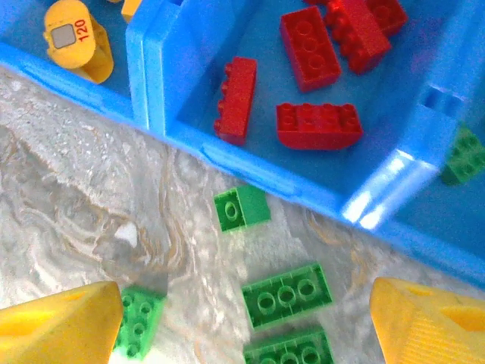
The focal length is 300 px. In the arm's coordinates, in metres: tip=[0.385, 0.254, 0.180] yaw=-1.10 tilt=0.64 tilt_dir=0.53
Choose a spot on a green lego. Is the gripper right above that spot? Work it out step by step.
Green lego: pixel (464, 156)
Going straight down, the gripper lands at: (254, 263)
Error right in the image ≈ 0.166 m
Error up in the image ≈ 0.080 m
Image right, in the arm's axes = (cos(yaw), sin(yaw)) = (cos(-1.10), sin(-1.10)) = (0.454, -0.891)
Image up, in the arm's axes = (-sin(yaw), cos(yaw)) = (0.891, 0.454)
Move = error right * image right + error up * image up = 0.166 * (0.454, -0.891) + 0.080 * (0.891, 0.454) = (0.147, -0.112) m
New position = tip + move = (0.385, 0.254) + (0.147, -0.112) = (0.532, 0.142) m
Distance to move = sqrt(0.147^2 + (-0.112)^2) = 0.185 m
Lined up (within 0.02 m)? 0.185 >= 0.02, so no
